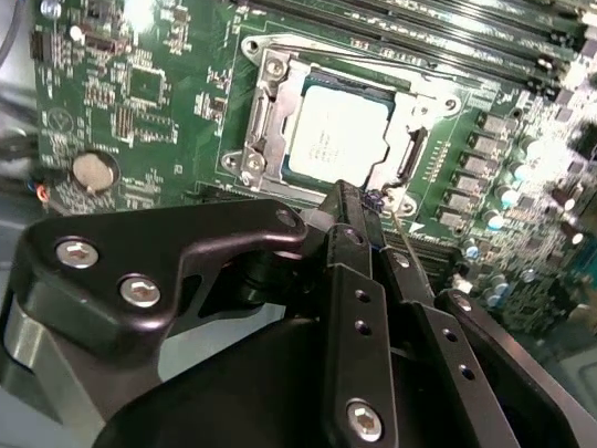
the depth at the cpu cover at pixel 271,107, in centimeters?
20.2

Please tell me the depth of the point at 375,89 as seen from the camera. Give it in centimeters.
19.7

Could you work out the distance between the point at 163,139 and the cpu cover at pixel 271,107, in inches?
2.3

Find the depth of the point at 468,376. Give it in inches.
3.3

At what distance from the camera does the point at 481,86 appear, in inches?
7.7

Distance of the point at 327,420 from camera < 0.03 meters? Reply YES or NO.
NO

